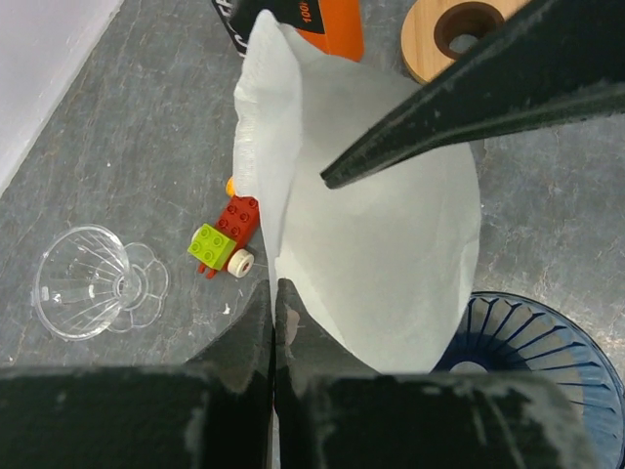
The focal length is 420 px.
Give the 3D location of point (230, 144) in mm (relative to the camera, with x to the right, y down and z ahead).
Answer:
(-90, -99, 457)

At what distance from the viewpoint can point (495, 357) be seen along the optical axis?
235 mm

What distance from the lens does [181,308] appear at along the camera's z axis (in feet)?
1.41

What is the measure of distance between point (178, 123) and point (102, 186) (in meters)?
0.12

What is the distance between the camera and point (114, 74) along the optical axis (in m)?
0.51

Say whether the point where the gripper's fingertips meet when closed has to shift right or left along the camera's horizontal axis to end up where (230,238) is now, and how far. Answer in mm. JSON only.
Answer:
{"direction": "left", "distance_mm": 66}

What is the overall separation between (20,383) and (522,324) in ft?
0.69

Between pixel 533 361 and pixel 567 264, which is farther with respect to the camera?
pixel 567 264

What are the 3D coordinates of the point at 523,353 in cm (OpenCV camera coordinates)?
(10.5, 5.9, 21.7)

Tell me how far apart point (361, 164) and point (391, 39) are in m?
0.40

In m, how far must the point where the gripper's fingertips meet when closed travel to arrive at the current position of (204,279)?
0.30

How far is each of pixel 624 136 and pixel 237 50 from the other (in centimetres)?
38.1

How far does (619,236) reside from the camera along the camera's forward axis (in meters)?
0.36

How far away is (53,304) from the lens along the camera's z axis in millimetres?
384

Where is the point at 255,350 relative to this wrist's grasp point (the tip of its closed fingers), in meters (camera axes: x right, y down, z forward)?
(0.002, 0.004, -0.064)

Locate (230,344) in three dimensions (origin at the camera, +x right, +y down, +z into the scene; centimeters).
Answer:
(-1.7, 2.3, 8.8)

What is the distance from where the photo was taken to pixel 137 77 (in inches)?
19.79

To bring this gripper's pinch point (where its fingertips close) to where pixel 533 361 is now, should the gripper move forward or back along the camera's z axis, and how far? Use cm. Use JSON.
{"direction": "forward", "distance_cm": 6.5}

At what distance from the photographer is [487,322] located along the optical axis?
0.702 feet

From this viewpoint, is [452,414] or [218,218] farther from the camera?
[218,218]

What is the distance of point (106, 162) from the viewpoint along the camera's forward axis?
48.8 cm

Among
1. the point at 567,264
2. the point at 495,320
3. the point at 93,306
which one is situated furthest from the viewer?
the point at 93,306

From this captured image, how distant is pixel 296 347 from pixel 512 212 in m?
0.35

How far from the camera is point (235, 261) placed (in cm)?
40.1

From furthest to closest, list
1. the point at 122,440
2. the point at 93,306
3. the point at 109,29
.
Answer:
the point at 109,29 → the point at 93,306 → the point at 122,440

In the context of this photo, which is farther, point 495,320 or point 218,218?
point 218,218

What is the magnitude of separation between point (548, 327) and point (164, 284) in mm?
360
